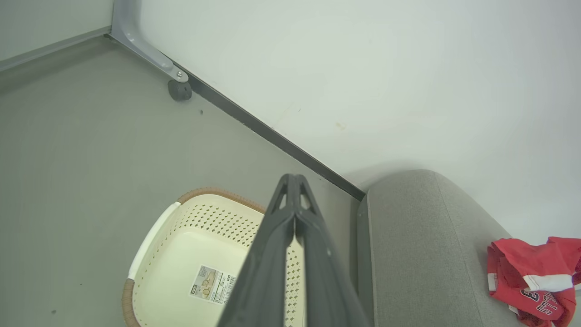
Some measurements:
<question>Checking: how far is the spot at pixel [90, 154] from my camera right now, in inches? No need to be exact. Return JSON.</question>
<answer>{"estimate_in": 17}</answer>
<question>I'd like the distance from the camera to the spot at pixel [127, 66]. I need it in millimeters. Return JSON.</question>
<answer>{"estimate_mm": 574}</answer>
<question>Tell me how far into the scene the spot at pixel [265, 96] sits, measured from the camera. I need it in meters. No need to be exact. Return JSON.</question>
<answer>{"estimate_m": 0.65}</answer>
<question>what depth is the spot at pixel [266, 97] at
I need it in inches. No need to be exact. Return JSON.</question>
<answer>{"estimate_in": 26}</answer>
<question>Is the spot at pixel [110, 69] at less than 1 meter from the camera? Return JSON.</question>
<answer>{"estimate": true}</answer>
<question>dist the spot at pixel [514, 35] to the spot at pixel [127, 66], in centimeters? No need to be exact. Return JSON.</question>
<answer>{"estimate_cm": 92}</answer>
